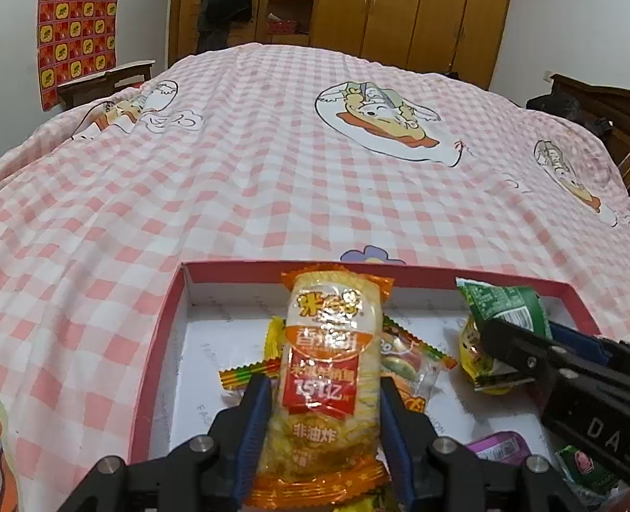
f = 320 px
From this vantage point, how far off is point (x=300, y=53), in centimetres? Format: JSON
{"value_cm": 71.8}
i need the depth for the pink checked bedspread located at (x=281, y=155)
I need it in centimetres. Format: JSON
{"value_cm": 35.1}
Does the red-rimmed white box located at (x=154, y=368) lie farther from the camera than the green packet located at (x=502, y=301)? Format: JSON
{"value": false}
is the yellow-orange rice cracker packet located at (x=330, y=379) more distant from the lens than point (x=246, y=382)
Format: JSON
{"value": false}
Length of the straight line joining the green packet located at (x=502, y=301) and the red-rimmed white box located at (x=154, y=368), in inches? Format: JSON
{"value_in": 6.7}
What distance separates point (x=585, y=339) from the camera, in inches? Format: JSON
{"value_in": 4.7}
